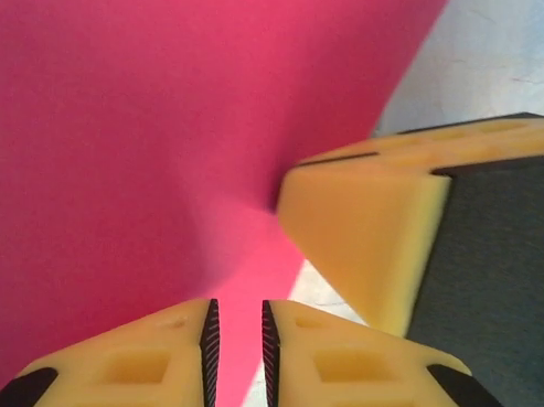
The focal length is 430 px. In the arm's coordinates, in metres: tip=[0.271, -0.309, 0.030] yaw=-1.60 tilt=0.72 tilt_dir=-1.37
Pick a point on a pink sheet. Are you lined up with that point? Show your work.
Pink sheet: pixel (140, 51)
Where the gripper would land if lowered vertically: (205, 294)
Gap right in the image ≈ -0.013 m
Gap up in the image ≈ 0.057 m
Image right, in the arm's axes = (cos(yaw), sin(yaw)) = (cos(-1.60), sin(-1.60)) = (-0.029, -1.000)
Image up, in the arm's axes = (-sin(yaw), cos(yaw)) = (1.000, -0.029)
Move = gap right × image right + gap up × image up = -0.013 × (-0.029, -1.000) + 0.057 × (1.000, -0.029) = (0.057, 0.011) m
Target = tip + move = (0.271, -0.309) + (0.057, 0.011) = (0.328, -0.298) m
Distance to move = √(0.057² + 0.011²) = 0.058 m
Lined up (within 0.02 m)? 0.058 ≥ 0.02, so no
